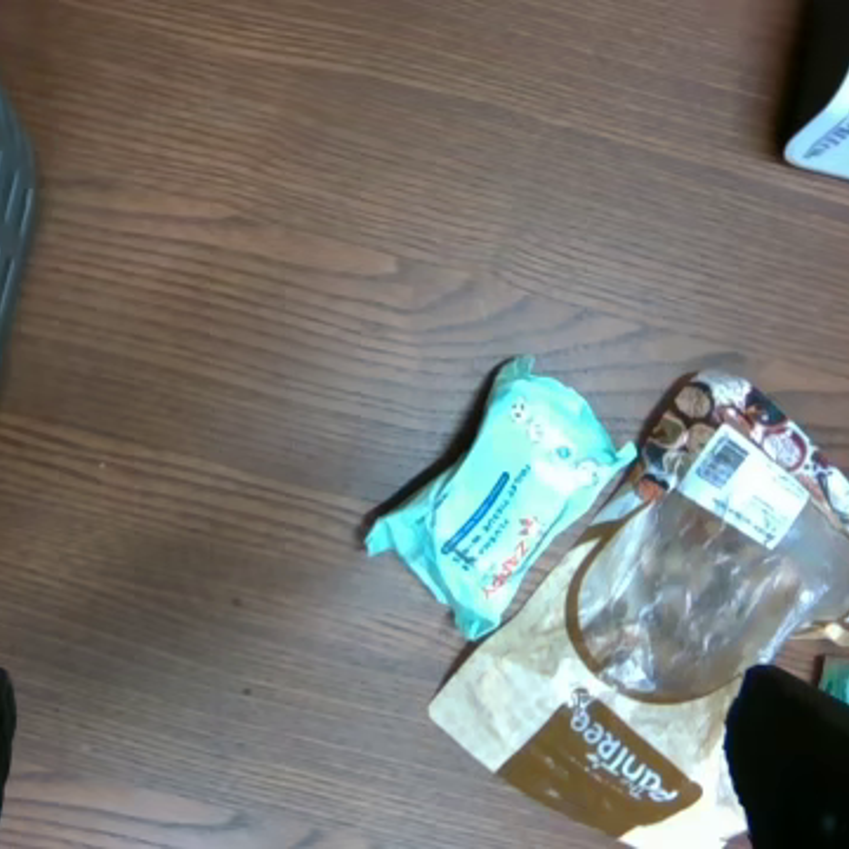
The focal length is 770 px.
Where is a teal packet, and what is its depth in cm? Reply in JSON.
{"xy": [472, 527], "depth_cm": 35.3}
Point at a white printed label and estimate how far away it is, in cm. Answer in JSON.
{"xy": [734, 482], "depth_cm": 35.4}
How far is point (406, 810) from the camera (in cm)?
38.0
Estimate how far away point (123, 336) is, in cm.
37.7
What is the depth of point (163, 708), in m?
0.374
